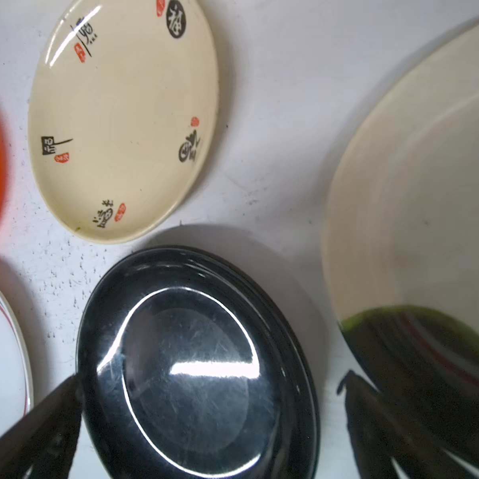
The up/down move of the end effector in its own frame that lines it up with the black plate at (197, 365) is 0.041 m down.
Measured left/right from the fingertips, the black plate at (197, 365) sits 0.008 m left.
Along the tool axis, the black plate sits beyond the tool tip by 0.042 m.
